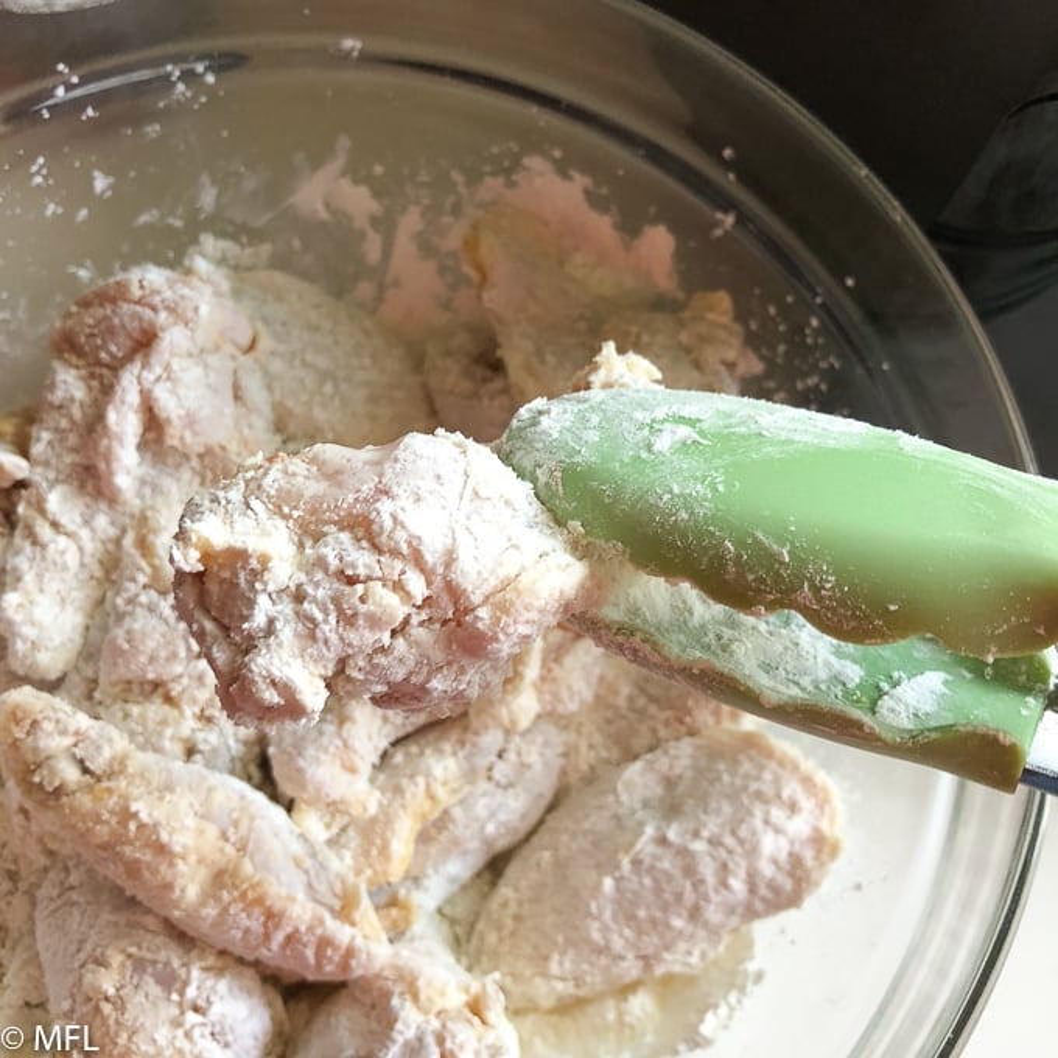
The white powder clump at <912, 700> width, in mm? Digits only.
7

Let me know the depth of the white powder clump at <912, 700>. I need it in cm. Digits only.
27.8

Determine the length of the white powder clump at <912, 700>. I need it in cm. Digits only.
1.2

